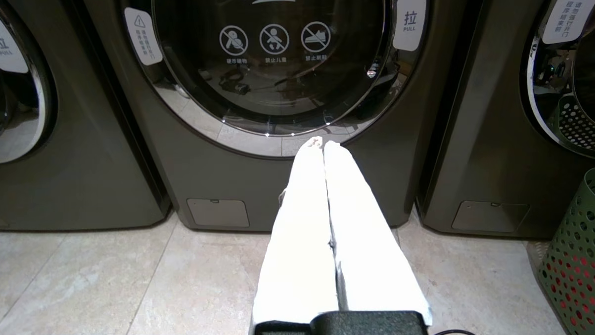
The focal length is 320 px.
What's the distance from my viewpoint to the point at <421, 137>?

Somewhere near 73.3 centimetres.

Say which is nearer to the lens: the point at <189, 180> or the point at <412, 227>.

That would be the point at <189, 180>.

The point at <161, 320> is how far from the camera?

Around 77.4 centimetres.

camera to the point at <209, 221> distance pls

Maybe 91.5 centimetres.

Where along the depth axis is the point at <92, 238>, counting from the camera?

Close to 96.2 centimetres.

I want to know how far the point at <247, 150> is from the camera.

Around 72.7 centimetres.

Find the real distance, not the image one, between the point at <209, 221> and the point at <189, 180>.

15.8 centimetres

